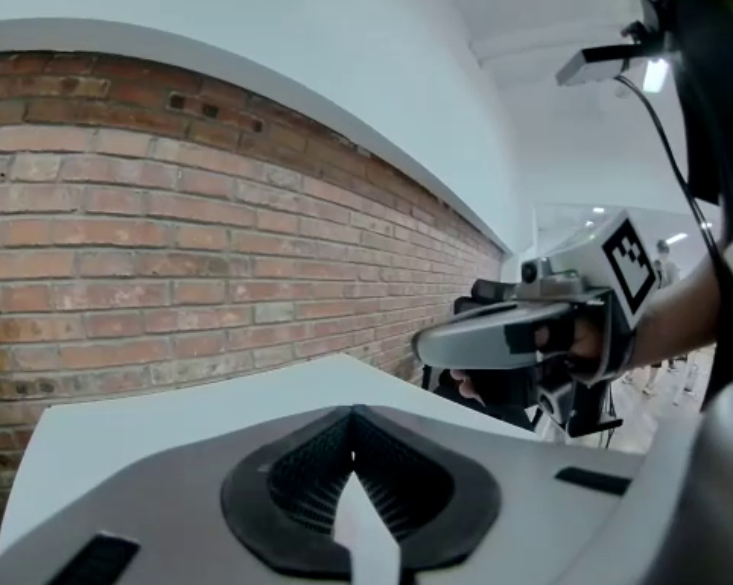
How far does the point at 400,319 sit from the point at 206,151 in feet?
2.981

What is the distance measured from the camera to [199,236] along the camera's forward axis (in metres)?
0.404

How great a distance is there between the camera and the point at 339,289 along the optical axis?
719 millimetres

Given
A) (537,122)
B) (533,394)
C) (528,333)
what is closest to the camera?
(528,333)

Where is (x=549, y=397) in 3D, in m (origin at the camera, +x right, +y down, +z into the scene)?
(0.134, 0.075, 0.133)

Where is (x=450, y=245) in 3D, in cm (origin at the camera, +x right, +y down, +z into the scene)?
(51.3, -28.9, 134.9)

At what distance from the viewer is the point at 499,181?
1.627 m

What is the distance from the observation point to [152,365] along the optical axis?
34.6 centimetres

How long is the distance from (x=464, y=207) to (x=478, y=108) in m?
0.757

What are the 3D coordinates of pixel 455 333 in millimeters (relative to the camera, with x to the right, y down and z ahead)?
(50, 23, 124)

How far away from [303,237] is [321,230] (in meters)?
0.065

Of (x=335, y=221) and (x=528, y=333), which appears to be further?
(x=335, y=221)

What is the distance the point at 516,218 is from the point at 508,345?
297.7 cm

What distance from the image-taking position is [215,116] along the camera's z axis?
37.1cm

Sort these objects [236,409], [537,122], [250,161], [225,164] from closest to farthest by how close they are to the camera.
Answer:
[236,409] < [225,164] < [250,161] < [537,122]

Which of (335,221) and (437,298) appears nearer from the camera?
(335,221)

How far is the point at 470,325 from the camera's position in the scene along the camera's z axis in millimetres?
123

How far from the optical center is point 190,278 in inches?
15.73

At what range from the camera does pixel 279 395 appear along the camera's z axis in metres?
0.460

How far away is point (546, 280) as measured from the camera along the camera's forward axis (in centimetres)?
15.2

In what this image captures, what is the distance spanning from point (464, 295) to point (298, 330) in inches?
55.18

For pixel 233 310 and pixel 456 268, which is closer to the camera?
pixel 233 310

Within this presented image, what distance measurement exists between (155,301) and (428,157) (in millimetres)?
917
